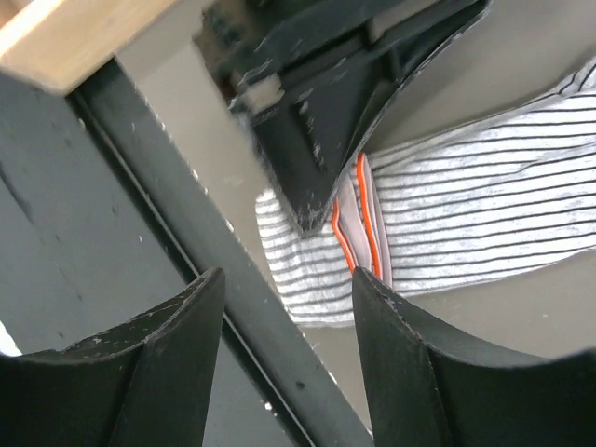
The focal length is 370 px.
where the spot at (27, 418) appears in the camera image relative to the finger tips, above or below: below
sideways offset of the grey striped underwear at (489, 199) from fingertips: 10.7cm to the right
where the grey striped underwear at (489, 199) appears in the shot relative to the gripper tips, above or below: above
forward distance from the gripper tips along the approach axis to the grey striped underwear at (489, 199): 5.6cm
